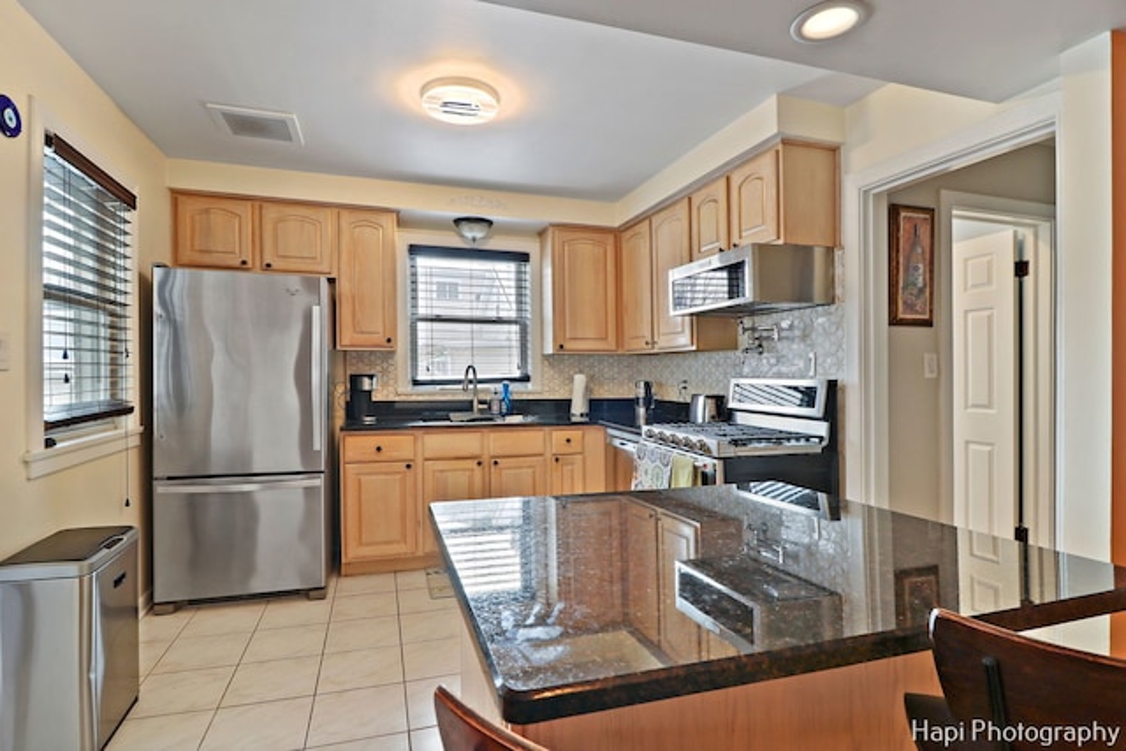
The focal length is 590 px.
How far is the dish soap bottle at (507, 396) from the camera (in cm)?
431.2
